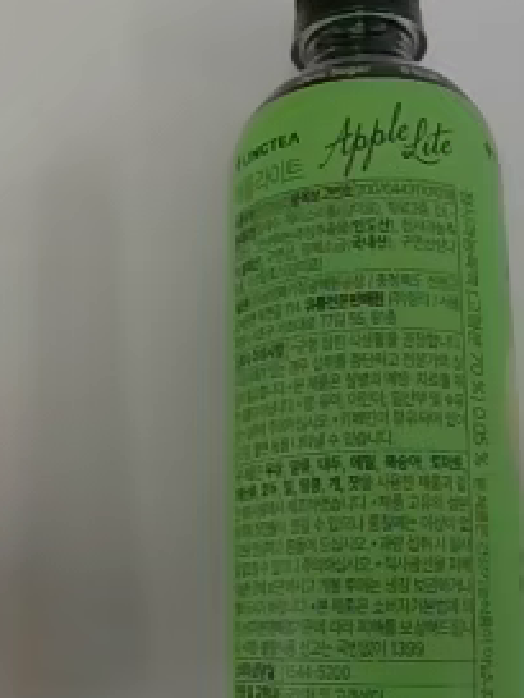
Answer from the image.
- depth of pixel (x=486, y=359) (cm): 20.2
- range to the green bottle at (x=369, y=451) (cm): 19.0
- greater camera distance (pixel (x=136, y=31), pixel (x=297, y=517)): pixel (x=136, y=31)
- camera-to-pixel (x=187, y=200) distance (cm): 27.6
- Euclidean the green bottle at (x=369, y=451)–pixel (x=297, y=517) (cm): 1.9
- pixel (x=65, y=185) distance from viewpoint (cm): 27.9
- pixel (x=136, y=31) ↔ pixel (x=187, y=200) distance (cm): 5.5
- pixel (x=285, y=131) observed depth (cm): 21.5
